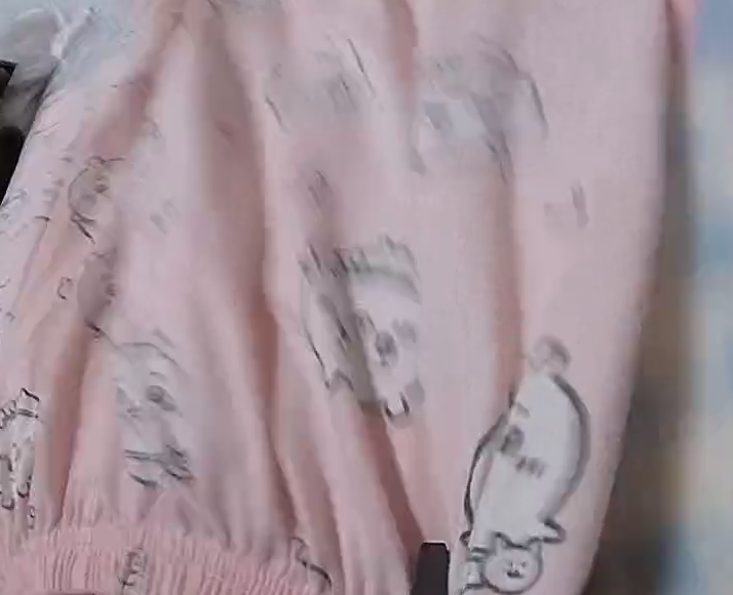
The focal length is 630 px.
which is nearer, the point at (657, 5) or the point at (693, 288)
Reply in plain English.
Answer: The nearer one is the point at (693, 288).
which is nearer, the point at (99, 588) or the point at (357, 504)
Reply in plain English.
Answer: The nearer one is the point at (357, 504).
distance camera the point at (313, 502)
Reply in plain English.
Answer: It's 145 mm away.
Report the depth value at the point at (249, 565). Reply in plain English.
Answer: Looks like 147 mm.
